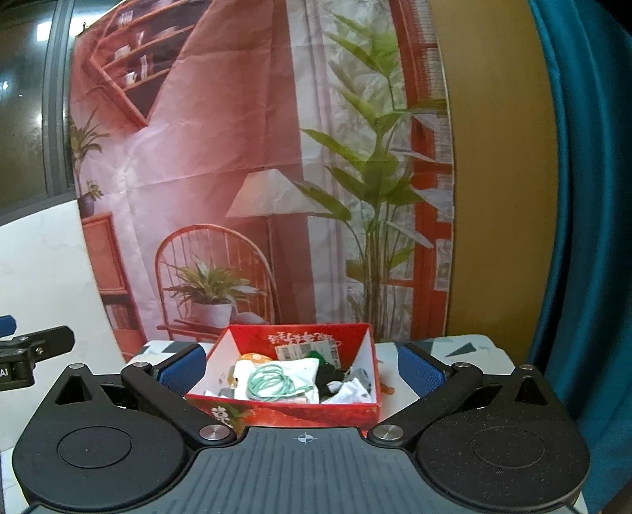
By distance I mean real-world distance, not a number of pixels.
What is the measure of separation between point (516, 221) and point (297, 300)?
66.7 cm

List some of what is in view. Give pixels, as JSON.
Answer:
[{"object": "teal curtain", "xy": [584, 197]}]

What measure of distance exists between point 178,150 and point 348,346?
0.69 metres

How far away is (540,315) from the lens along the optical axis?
55.4 cm

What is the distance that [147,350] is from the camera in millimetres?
782

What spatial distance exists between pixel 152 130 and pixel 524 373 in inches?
37.57

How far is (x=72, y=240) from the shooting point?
995mm

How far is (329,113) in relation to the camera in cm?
64.9

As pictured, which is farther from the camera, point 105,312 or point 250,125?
point 105,312

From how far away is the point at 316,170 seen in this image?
0.71m

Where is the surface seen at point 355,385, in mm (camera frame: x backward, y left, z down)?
(-435, -84, 167)

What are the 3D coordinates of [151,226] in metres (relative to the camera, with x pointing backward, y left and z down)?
(-0.833, 0.469, -0.160)

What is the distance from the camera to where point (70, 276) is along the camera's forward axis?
100.8 cm

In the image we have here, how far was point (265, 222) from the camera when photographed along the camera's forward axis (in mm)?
777

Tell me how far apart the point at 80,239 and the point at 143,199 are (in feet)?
1.74

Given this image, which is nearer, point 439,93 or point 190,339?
point 439,93

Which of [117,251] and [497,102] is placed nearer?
[497,102]

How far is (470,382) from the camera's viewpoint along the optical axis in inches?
2.90
